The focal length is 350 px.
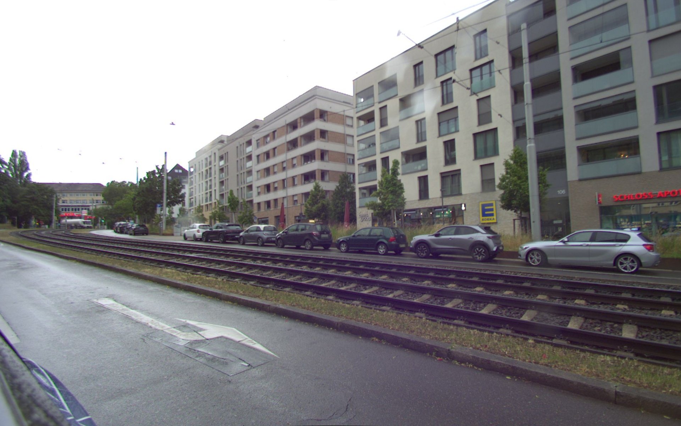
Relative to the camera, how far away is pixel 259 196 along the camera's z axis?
2539 inches

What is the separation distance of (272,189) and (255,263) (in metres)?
48.8

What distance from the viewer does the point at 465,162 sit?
105 ft

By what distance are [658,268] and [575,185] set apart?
45.3 feet

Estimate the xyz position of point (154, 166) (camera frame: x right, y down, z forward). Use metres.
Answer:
(-24.79, -6.05, 48.43)

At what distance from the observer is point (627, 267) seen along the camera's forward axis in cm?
1169

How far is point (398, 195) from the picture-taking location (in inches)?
868

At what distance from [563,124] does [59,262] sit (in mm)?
32879

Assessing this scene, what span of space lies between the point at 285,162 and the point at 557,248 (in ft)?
160

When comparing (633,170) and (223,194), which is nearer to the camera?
(633,170)

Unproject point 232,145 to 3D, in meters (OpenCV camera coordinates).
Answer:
(-21.89, -13.68, 75.49)

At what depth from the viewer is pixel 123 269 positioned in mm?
9975

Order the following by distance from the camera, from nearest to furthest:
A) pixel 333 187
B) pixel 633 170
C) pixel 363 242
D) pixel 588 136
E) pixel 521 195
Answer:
1. pixel 363 242
2. pixel 521 195
3. pixel 633 170
4. pixel 588 136
5. pixel 333 187

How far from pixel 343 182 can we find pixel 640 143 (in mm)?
31940

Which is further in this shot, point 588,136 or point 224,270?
point 588,136

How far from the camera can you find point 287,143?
188 feet

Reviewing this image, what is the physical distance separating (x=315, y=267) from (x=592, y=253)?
961cm

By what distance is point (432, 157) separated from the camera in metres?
34.6

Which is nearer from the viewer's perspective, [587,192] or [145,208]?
[587,192]

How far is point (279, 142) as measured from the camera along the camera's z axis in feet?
194

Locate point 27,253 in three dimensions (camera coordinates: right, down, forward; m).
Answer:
(-15.38, 2.01, 17.67)

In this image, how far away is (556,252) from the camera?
1296 cm

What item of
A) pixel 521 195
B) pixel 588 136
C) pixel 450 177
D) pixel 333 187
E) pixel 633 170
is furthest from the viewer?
pixel 333 187
